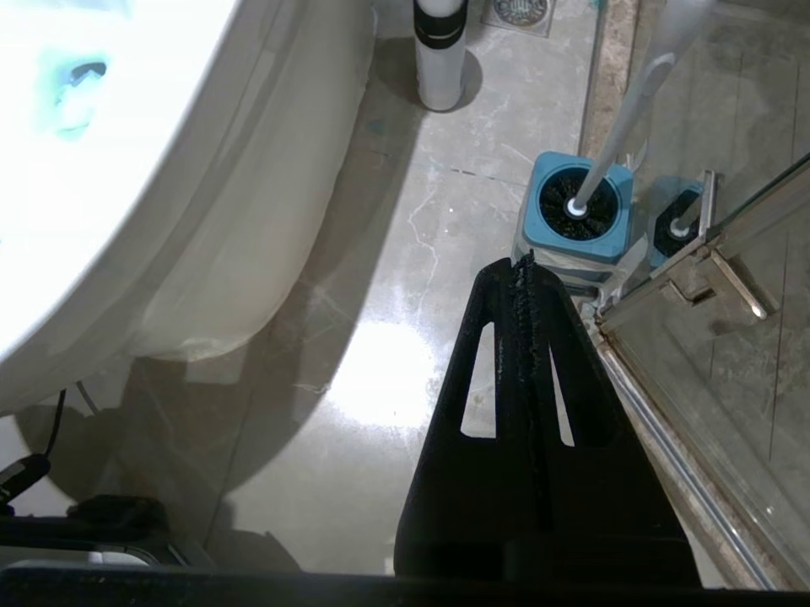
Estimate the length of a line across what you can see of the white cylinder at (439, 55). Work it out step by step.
Real size ≈ 5.6 cm
Opposite edges: (417, 55), (464, 55)
Size in pixels = 464 - 417 = 47 px
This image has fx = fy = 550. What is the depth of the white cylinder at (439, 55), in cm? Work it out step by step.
Distance from the camera = focal length · real size / size in pixels = 550 · 5.6 / 47 = 65.5 cm
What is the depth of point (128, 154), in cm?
27.3
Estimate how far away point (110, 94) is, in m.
0.282
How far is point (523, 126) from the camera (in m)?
0.754
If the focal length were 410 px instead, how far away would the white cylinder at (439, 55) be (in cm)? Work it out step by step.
Distance from the camera = focal length · real size / size in pixels = 410 · 5.6 / 47 = 48.9 cm
